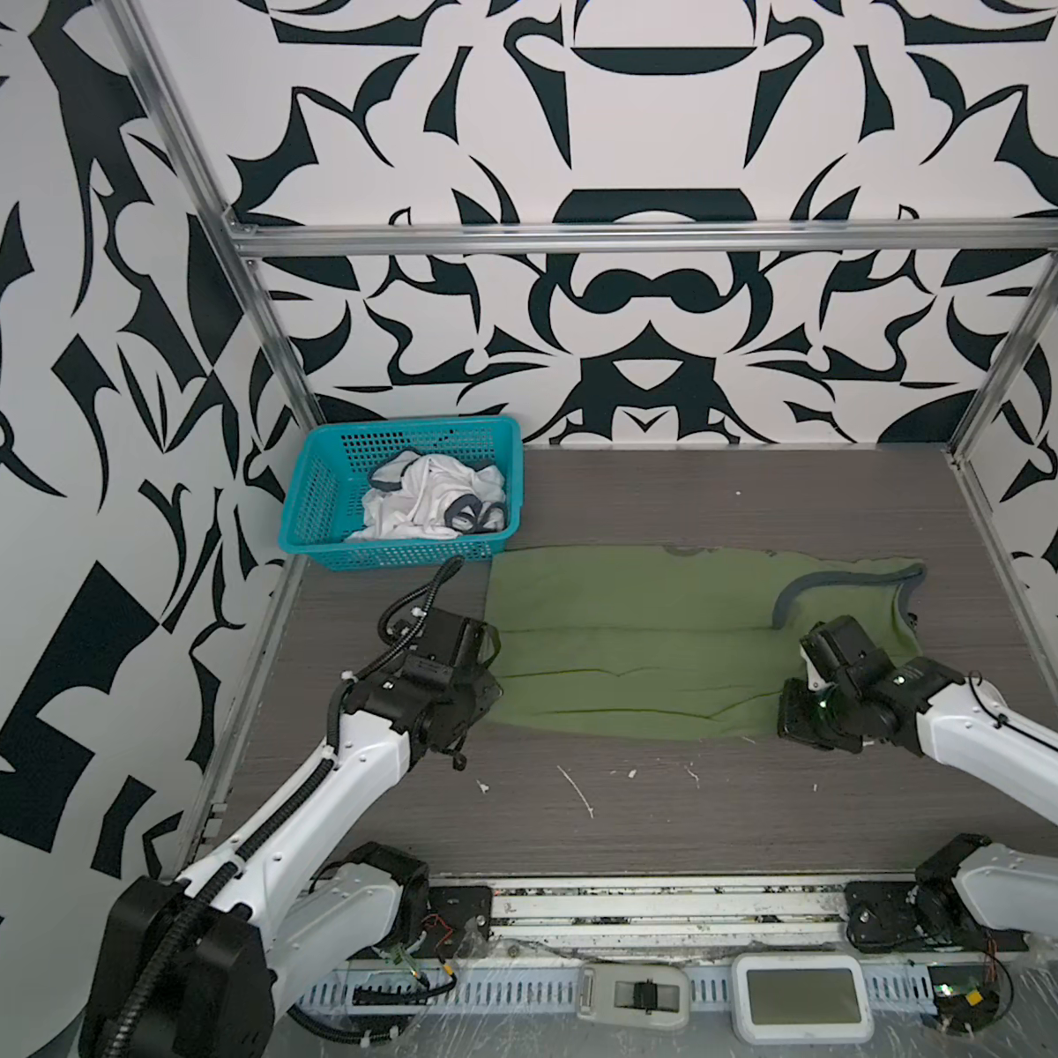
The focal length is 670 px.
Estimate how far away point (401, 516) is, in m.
1.001
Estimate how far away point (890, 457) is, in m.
1.255
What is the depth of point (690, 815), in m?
0.840
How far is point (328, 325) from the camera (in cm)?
107.8
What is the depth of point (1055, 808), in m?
0.496
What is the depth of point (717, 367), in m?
1.154
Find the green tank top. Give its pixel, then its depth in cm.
(618, 642), 96.2 cm
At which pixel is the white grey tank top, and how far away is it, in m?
(410, 495), 1.035 m
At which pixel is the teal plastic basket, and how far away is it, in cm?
(382, 495), 107.7 cm
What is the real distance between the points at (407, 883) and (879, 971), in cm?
51.2
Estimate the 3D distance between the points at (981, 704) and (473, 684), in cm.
52.0
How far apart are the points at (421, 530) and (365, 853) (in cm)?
43.8
